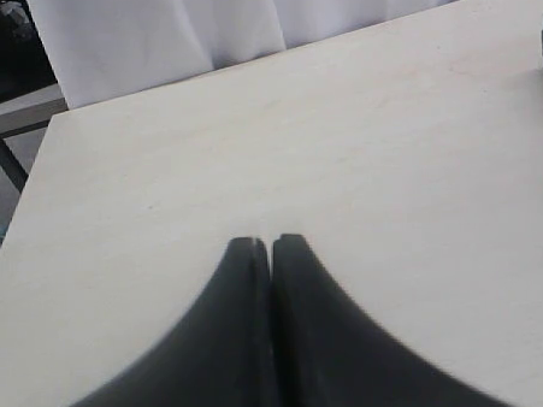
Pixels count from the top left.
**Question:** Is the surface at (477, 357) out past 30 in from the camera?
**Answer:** No

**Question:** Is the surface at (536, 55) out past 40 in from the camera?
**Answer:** No

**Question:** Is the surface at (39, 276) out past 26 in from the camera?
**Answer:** No

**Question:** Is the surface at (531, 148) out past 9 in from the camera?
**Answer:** Yes

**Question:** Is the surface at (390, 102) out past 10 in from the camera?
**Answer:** Yes

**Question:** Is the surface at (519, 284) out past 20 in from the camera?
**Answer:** No

